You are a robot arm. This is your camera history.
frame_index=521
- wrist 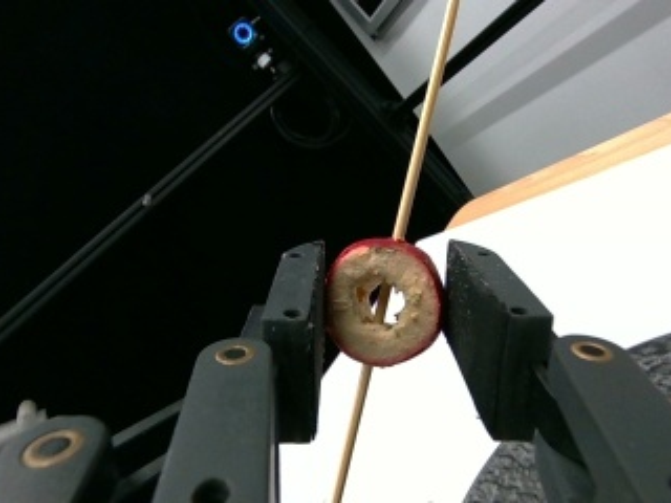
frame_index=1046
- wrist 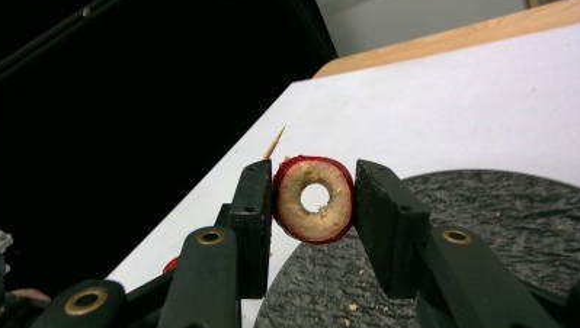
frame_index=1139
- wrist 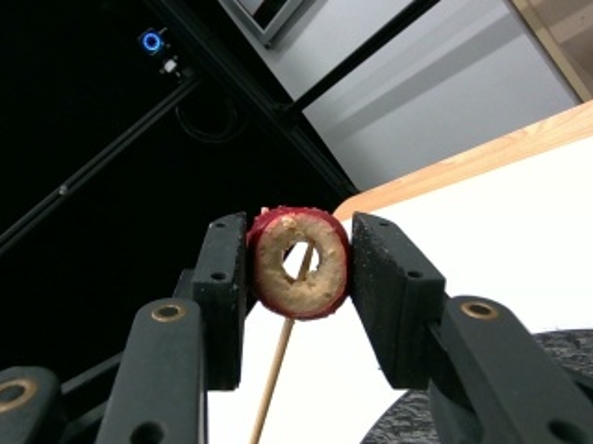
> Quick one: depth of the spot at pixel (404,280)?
around 73 millimeters
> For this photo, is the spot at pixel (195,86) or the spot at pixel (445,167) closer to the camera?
the spot at pixel (445,167)
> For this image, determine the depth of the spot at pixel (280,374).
around 374 millimeters
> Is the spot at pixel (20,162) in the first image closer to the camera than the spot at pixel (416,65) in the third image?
yes
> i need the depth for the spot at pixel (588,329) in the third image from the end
around 255 millimeters
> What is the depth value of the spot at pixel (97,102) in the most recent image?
around 1207 millimeters
